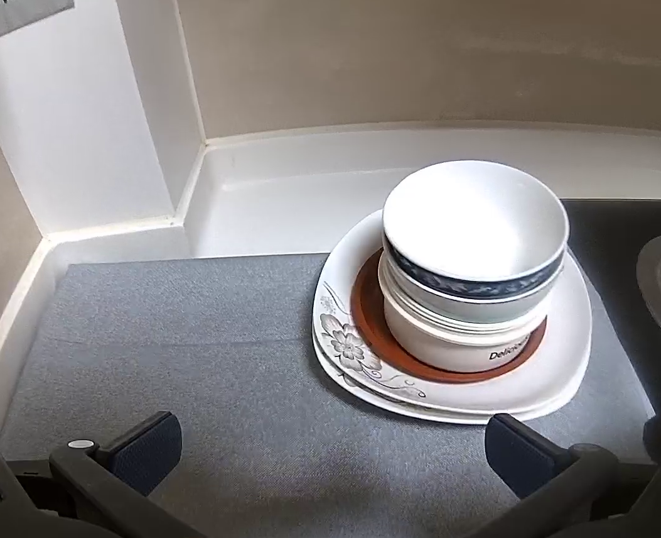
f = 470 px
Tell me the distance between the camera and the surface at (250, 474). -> Estimated at 27.7 centimeters.
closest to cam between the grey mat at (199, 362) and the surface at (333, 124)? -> It's the grey mat at (199, 362).
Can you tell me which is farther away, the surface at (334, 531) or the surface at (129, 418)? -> The more distant is the surface at (129, 418).
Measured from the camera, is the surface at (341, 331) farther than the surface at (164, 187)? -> no
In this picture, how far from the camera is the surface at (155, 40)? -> About 35.4 centimeters.
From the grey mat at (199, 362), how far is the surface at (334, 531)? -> I'd say 16.5 centimeters.
